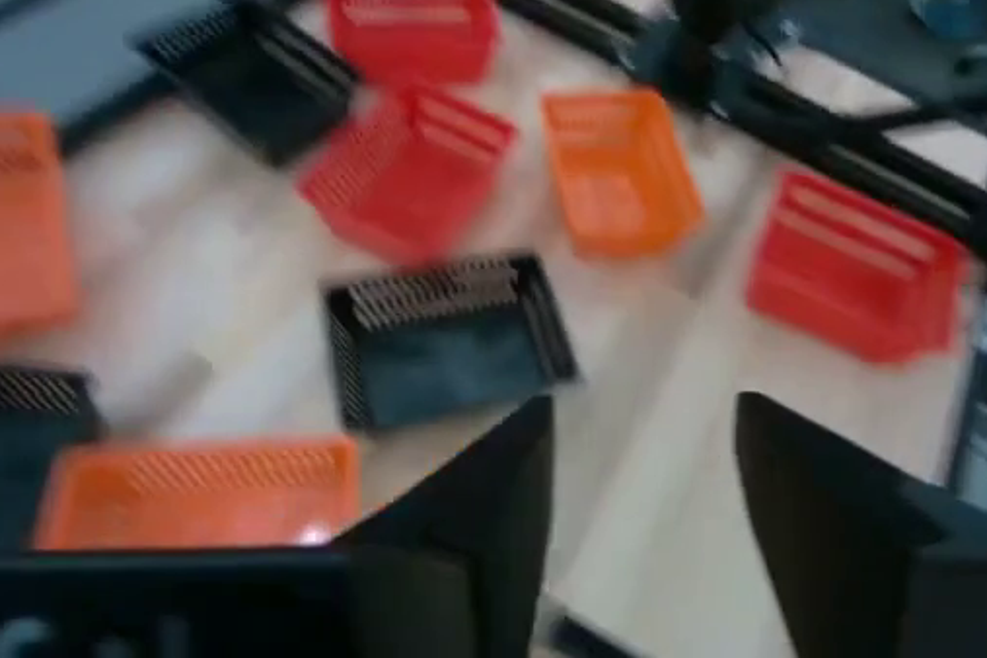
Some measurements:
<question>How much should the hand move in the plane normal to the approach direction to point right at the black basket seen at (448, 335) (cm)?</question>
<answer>left by 11.7, then down by 12.5</answer>
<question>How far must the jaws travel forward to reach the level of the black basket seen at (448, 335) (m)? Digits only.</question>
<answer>0.352</answer>
